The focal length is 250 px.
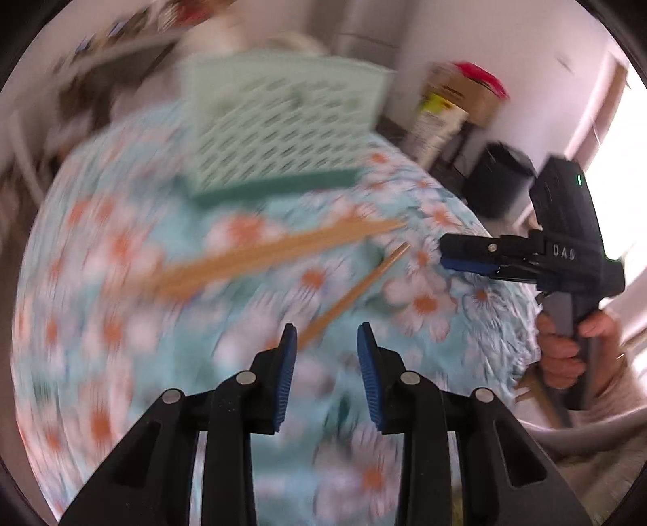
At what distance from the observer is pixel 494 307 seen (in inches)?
8.40

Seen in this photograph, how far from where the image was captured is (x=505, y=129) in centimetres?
113.7

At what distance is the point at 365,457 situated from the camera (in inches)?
4.73

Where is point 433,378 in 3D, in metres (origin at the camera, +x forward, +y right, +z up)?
(0.159, 0.081, -0.078)

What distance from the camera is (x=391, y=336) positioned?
0.572 ft

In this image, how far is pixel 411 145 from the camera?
1.364 metres

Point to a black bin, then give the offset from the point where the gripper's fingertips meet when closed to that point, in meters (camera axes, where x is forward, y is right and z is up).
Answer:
(501,182), offset (0.942, 1.006, 0.543)

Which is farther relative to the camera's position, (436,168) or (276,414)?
(436,168)

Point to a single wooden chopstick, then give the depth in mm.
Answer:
[356, 291], 192 mm

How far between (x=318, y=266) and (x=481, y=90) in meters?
1.632

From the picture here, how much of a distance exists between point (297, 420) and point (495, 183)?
151.9 cm

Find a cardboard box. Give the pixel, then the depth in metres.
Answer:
(456, 97), 1.116 metres

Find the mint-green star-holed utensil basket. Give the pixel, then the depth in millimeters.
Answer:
(278, 125), 182 millimeters

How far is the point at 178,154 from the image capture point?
0.247 m

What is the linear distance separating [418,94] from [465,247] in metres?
2.208

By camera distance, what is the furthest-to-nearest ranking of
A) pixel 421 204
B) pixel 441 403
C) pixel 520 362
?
pixel 421 204
pixel 520 362
pixel 441 403

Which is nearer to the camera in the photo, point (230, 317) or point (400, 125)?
point (230, 317)

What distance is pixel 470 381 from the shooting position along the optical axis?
0.161 meters

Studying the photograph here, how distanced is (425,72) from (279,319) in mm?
1887

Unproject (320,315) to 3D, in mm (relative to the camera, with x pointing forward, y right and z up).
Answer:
(173, -2, -30)

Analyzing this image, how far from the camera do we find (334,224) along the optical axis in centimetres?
23.3
